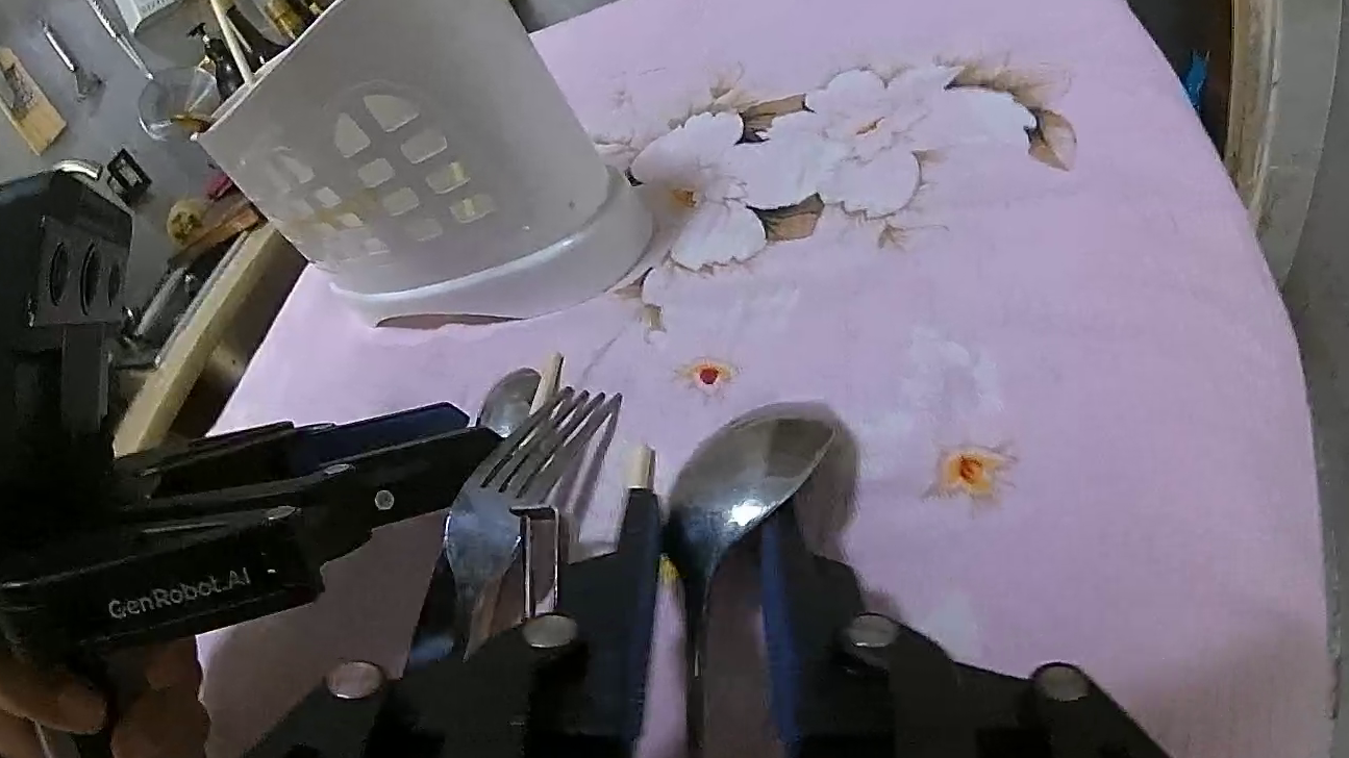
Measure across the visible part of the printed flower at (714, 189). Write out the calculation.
Real size ≈ 6.0 cm
Edges: (661, 215), (812, 144)
Size in the image = √((812 − 661)² + (215 − 144)²) = 167 px
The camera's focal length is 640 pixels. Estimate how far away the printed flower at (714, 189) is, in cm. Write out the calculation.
Distance from the camera = focal length × real size / size in the image = 640 × 6.0 / 167 = 23.0 cm
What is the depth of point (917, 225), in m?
0.172
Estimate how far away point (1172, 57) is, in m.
0.848
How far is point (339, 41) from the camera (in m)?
0.143
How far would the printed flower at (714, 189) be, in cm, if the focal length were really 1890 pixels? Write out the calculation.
Distance from the camera = focal length × real size / size in the image = 1890 × 6.0 / 167 = 67.9 cm
